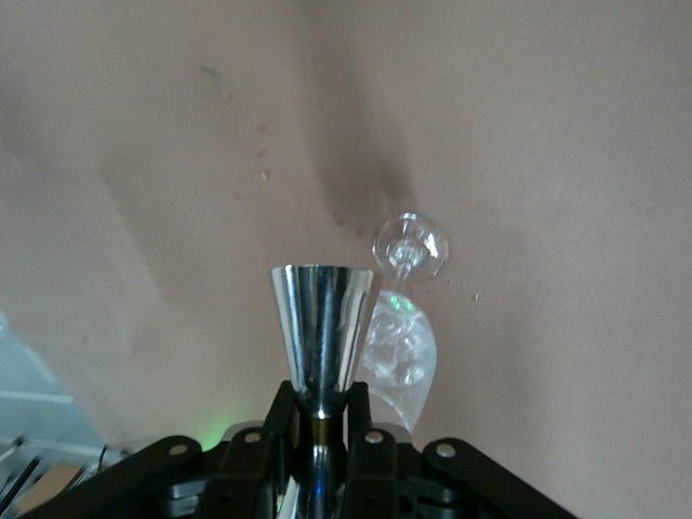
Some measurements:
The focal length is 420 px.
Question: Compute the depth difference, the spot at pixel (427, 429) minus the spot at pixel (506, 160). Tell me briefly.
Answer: 188mm farther.

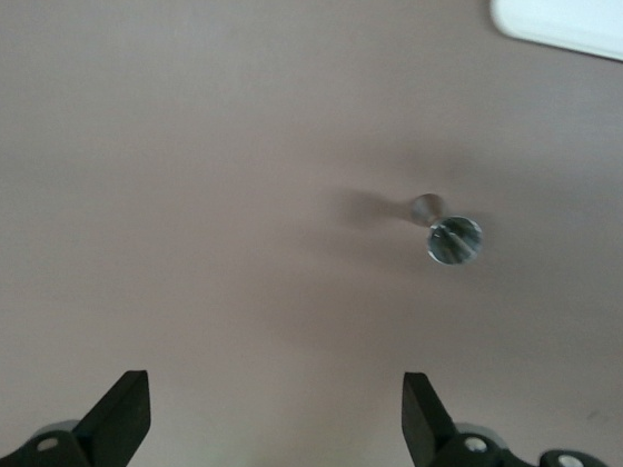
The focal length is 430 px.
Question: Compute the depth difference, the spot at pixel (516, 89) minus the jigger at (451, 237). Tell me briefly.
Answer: 63mm farther.

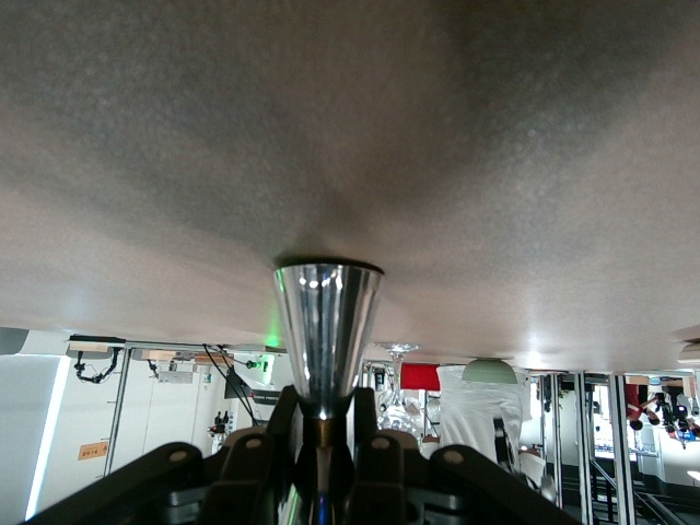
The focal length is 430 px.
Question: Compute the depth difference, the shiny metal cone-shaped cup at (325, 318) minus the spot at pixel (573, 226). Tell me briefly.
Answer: 38mm farther.

